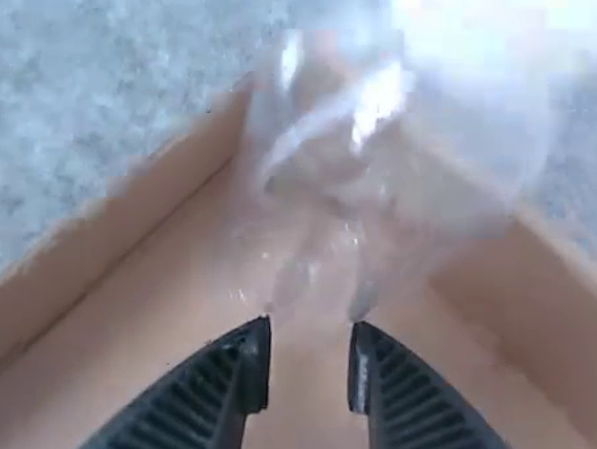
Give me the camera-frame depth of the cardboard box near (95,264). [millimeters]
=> approximately 175 millimeters
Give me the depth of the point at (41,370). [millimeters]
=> approximately 175 millimeters
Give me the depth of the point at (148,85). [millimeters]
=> approximately 223 millimeters
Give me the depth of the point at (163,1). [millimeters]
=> approximately 235 millimeters
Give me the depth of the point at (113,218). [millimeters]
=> approximately 163 millimeters
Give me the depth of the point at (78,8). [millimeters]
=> approximately 224 millimeters
